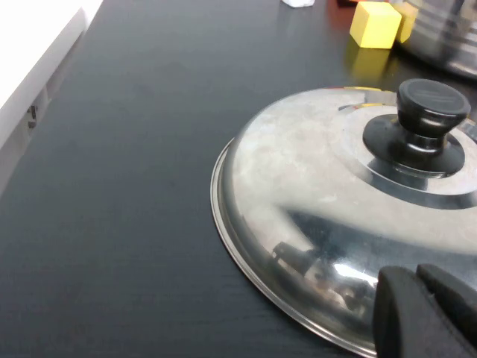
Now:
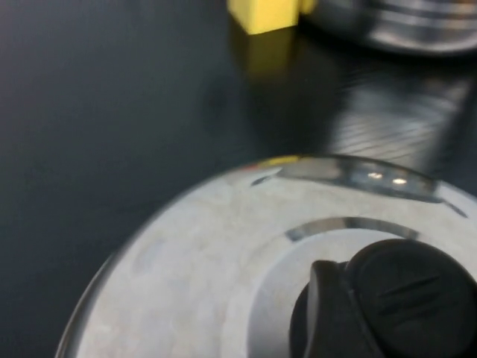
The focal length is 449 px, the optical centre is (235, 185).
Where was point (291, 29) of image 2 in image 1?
[388, 51]
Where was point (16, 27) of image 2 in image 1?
[207, 17]
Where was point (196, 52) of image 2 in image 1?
[320, 50]
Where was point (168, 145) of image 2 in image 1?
[295, 86]
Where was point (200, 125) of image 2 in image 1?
[317, 82]
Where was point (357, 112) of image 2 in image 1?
hidden
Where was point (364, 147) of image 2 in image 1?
hidden
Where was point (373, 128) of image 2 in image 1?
hidden
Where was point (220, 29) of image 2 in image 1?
[339, 42]
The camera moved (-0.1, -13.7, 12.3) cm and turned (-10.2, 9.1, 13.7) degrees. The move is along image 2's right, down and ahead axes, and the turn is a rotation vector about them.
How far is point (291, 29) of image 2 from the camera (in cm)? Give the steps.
Same point in image 1: (388, 51)
Lens distortion: small
With the camera's turn undone = (388, 51) rotated by (10.2, -9.1, -13.7) degrees = (274, -61)
Disparity in y = -61 - 29 = -90 px
Pixels from centre = -61 - 185 = -246 px
Depth = (focal length * move down - pixels from centre * move ahead) / disparity = (449 * (-13.7) - (-246) * 12.3) / (-90) = (-6151.3 - (-3025.8)) / (-90) = -3125.5 / (-90) = 34.7 cm
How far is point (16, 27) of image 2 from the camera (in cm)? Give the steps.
Same point in image 1: (207, 17)
Lens distortion: small
With the camera's turn undone = (207, 17) rotated by (10.2, -9.1, -13.7) degrees = (74, -66)
Disparity in y = -66 - 27 = -93 px
Pixels from centre = -66 - 185 = -251 px
Depth = (focal length * move down - pixels from centre * move ahead) / disparity = (449 * (-13.7) - (-251) * 12.3) / (-93) = (-6151.3 - (-3087.3)) / (-93) = -3064 / (-93) = 32.9 cm
